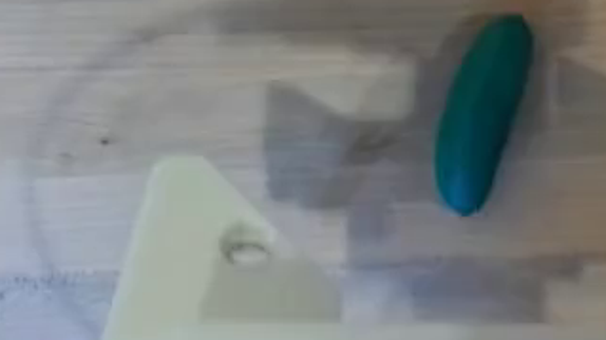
[request] Estimate the dark green vegetable's real width, not how big it looks in the image.
[reply] Approx. 3 cm.
[request] Can u tell how long the dark green vegetable is
[reply] Approx. 9 cm.
[request] I'd like the distance from the camera to the dark green vegetable.
[reply] Approx. 29 cm.
